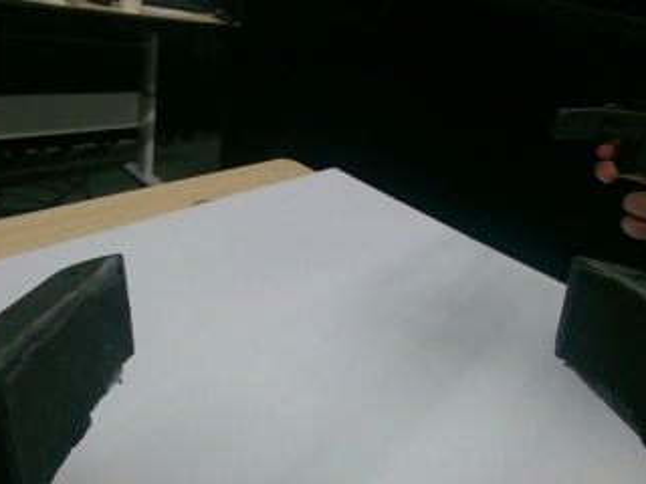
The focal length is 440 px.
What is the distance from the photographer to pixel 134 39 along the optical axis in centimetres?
201.8

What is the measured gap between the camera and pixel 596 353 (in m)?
0.080

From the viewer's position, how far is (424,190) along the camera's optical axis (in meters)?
1.209

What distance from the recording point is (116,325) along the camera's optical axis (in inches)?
3.07

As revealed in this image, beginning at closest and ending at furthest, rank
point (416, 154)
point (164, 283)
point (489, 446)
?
point (489, 446) < point (164, 283) < point (416, 154)

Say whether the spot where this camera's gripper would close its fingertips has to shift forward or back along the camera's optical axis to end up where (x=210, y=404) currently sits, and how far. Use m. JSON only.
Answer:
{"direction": "forward", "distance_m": 0.192}

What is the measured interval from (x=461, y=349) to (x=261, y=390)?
20.1 centimetres

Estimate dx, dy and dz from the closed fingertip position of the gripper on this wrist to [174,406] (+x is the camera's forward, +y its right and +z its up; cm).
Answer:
(18.2, -10.7, -10.6)

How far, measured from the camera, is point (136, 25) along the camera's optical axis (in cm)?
115.8

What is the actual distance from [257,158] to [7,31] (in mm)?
1104

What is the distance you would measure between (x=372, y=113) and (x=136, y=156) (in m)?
1.484

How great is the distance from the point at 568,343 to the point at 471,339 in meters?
0.373

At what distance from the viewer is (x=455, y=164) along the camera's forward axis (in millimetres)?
1137

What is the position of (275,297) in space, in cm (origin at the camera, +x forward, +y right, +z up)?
(42.2, -4.6, -5.3)

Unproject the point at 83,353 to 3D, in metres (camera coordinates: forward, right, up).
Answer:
(0.068, -0.038, -0.018)

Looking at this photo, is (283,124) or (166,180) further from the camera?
(166,180)

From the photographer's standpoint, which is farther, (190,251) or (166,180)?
(166,180)

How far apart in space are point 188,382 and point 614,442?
1.144 ft

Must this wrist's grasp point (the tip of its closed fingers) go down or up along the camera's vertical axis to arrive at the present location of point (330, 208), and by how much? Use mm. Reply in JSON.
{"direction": "up", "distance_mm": 53}

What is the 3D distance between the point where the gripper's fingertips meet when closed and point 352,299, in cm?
33.8

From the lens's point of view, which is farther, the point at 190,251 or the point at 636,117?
the point at 190,251

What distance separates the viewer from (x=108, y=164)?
2102mm

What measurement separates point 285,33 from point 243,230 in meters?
1.114

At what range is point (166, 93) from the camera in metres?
2.315

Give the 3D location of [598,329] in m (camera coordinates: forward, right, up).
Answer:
(0.081, 0.050, -0.016)

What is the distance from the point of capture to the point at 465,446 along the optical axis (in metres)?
0.330

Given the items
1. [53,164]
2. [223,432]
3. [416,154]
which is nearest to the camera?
[223,432]
